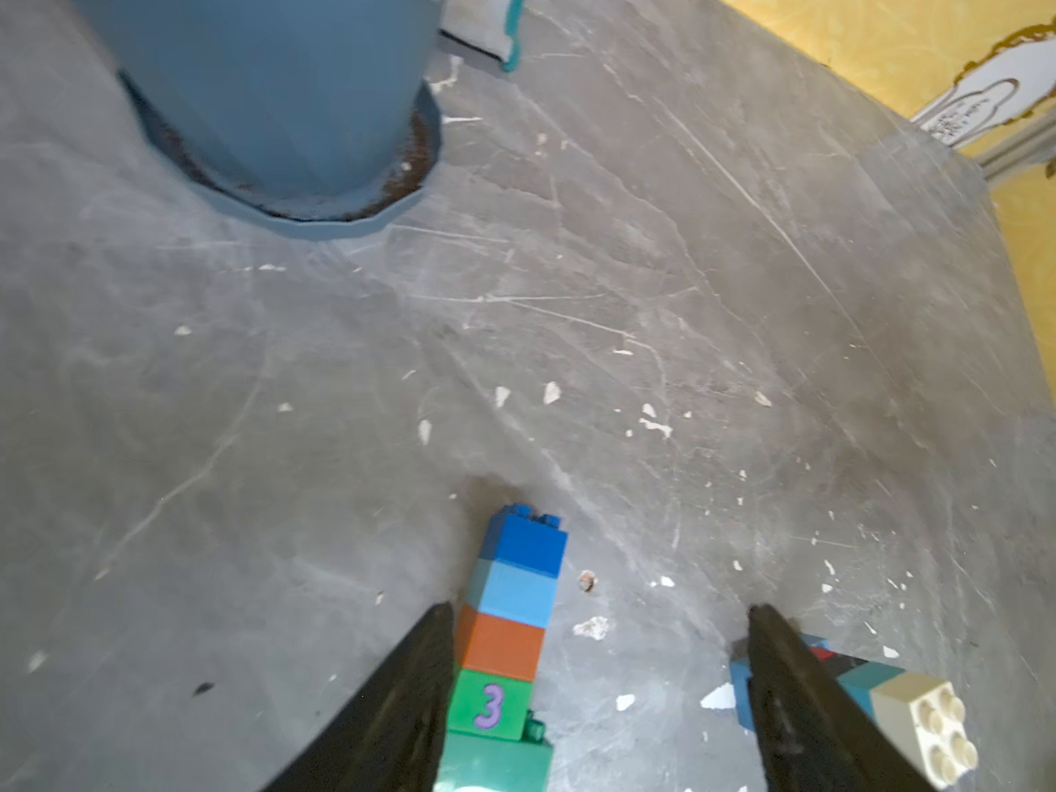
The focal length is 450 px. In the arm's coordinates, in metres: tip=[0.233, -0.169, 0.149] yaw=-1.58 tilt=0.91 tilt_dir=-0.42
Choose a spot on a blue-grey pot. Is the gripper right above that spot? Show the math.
Blue-grey pot: at (257, 86)
Going straight down, the gripper lands at: (467, 588)
Gap right in the image ≈ -0.097 m
Gap up in the image ≈ 0.152 m
Image right, in the arm's axes = (cos(yaw), sin(yaw)) = (cos(-1.58), sin(-1.58)) = (-0.009, -1.000)
Image up, in the arm's axes = (-sin(yaw), cos(yaw)) = (1.000, -0.009)
Move = gap right × image right + gap up × image up = -0.097 × (-0.009, -1.000) + 0.152 × (1.000, -0.009) = (0.153, 0.096) m
New position = tip + move = (0.233, -0.169) + (0.153, 0.096) = (0.386, -0.073) m
Length of the move = √(0.153² + 0.096²) = 0.181 m
Lined up (within 0.02 m)? 0.181 ≥ 0.02, so no
